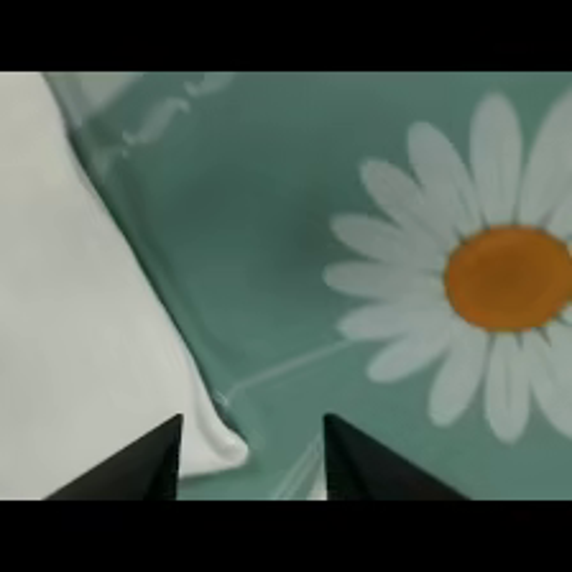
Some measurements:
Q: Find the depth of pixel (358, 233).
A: Approx. 22.0 centimeters.
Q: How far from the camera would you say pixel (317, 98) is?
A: Approx. 20.9 centimeters.
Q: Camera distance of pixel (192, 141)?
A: Approx. 23.9 centimeters.
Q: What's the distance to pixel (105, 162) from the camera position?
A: Approx. 26.4 centimeters.
